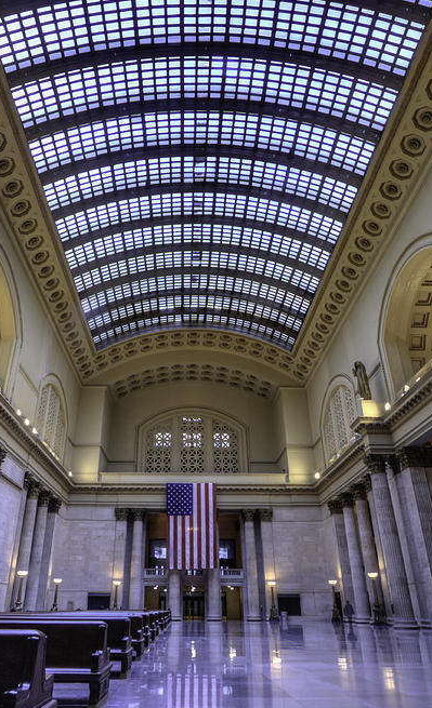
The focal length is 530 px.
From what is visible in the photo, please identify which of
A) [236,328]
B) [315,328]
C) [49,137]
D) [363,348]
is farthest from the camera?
[236,328]

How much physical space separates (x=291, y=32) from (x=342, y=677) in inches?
856

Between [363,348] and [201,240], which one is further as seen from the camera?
[201,240]

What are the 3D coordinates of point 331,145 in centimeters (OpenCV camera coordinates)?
(553, -998, 2493)

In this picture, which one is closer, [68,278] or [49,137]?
[49,137]

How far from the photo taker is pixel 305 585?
116 ft

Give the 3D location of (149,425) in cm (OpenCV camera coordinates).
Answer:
(-518, 554, 4227)

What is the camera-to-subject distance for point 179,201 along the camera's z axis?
30474mm

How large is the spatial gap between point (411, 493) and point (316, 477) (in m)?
14.7

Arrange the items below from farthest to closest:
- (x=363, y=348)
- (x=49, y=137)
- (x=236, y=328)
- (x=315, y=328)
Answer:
1. (x=236, y=328)
2. (x=315, y=328)
3. (x=363, y=348)
4. (x=49, y=137)

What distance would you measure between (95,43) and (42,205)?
7068mm

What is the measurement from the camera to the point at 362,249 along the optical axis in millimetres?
26034

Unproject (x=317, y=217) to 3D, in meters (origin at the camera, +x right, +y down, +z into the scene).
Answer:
(5.62, -7.56, 29.12)

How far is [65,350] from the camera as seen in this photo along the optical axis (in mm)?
34375

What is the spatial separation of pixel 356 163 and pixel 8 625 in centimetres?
2462

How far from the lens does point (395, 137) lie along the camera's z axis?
67.4 feet

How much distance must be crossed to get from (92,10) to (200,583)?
1403 inches

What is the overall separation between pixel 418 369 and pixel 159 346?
21.1 meters

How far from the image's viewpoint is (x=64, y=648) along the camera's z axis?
6022 millimetres

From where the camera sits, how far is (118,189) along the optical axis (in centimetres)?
2857

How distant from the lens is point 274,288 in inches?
1398

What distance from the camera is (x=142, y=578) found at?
35.6m

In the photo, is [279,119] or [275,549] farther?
[275,549]
